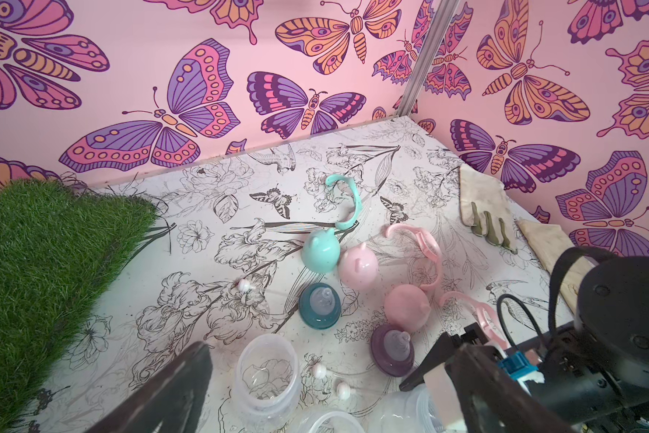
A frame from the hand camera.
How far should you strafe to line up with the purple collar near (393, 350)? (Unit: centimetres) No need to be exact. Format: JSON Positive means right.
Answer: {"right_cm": 9}
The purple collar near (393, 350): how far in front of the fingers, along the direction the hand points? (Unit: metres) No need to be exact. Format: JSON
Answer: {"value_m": 0.17}
